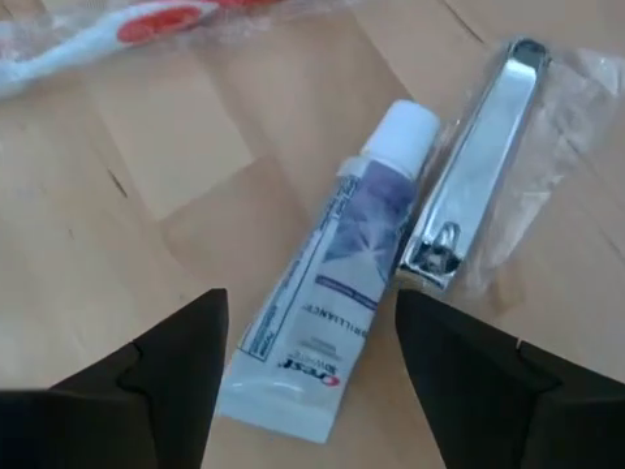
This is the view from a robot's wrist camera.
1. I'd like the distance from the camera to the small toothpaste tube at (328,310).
4.5in
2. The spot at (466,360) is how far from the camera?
3.0in
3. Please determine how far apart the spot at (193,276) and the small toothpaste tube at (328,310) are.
1.9in
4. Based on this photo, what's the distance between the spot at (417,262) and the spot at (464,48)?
2.8in
